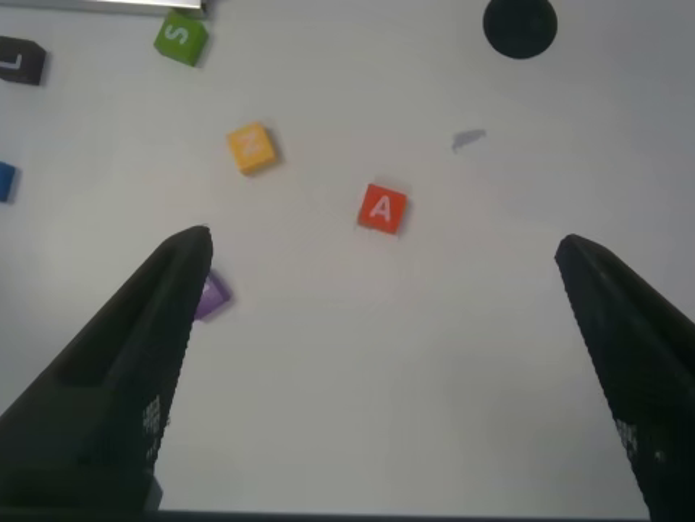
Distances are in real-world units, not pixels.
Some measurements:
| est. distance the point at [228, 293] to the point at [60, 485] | 29.3 centimetres |
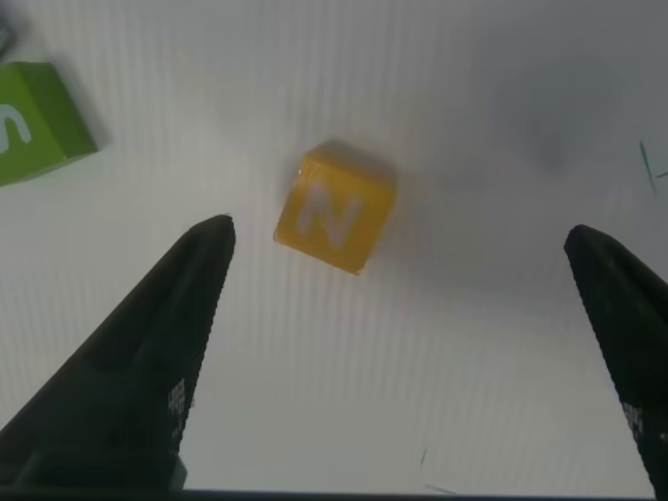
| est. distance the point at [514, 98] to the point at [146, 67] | 11.2 centimetres |
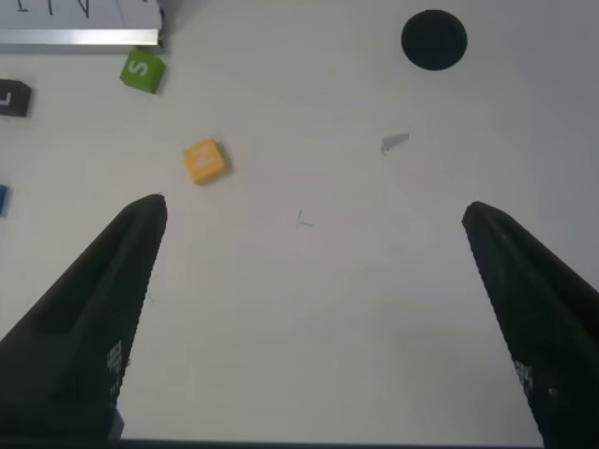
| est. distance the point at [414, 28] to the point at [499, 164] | 14.5 centimetres |
